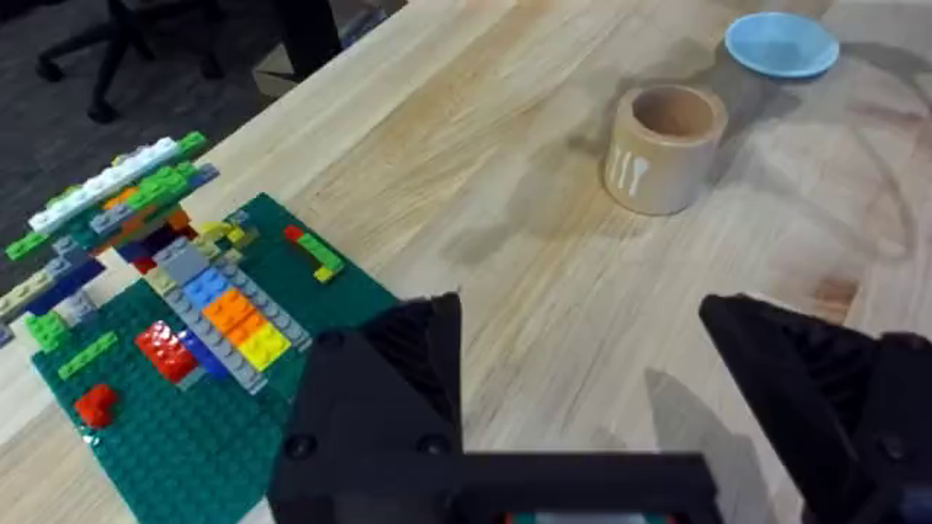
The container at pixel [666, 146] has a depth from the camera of 28 cm.
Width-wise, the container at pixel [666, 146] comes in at 6 cm.
